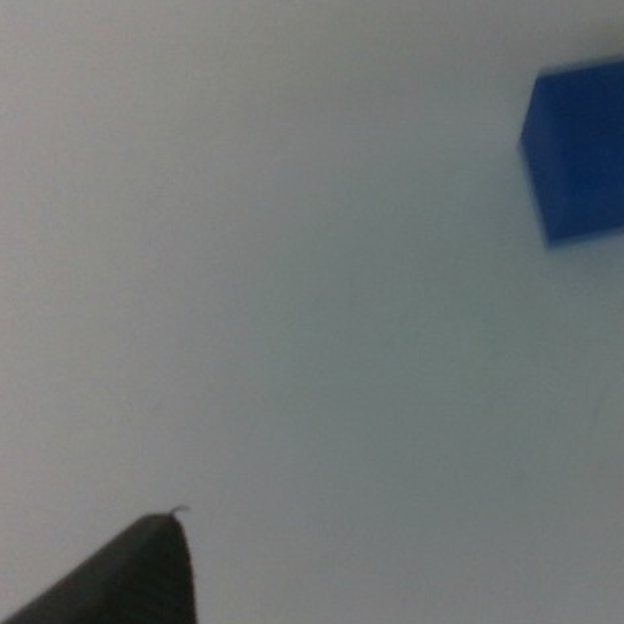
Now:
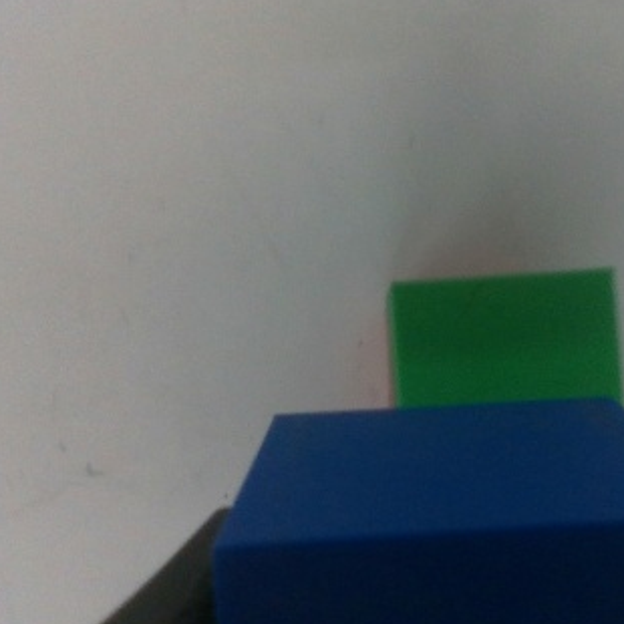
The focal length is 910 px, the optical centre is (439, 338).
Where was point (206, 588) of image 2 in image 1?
on the gripper
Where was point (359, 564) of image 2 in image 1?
moved
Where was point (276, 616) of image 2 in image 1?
on the gripper
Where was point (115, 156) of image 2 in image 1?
out of view
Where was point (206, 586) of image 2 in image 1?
on the gripper
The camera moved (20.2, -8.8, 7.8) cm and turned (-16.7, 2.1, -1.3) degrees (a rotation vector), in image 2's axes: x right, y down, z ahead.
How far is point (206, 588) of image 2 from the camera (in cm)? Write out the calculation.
Match in image 1: it moves with the camera, so can't triangulate
Depth by eye ~ 9.7 cm
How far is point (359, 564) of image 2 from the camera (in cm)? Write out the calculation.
Match in image 1: it moved, so can't triangulate
Depth by eye ~ 9.7 cm
